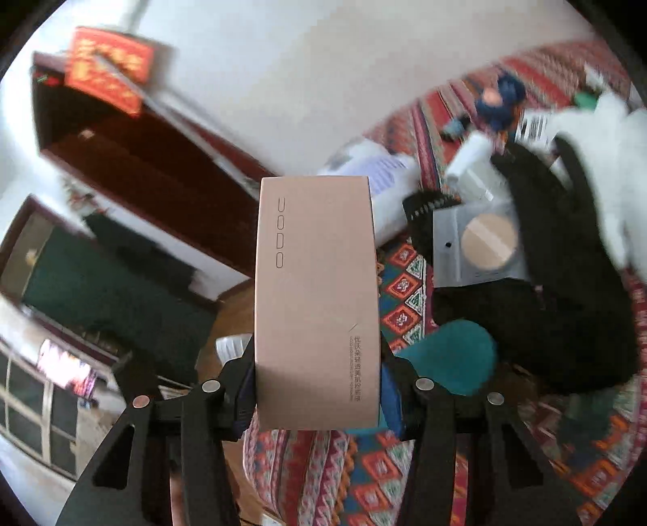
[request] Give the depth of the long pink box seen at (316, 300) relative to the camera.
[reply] 9.9 cm.
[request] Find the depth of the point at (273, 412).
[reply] 9.0 cm.
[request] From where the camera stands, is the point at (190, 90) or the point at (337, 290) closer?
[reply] The point at (337, 290).
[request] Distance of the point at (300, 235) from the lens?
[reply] 10.4 cm.
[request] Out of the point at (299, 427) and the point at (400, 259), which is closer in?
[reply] The point at (299, 427).
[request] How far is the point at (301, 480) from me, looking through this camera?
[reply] 21.1 cm.
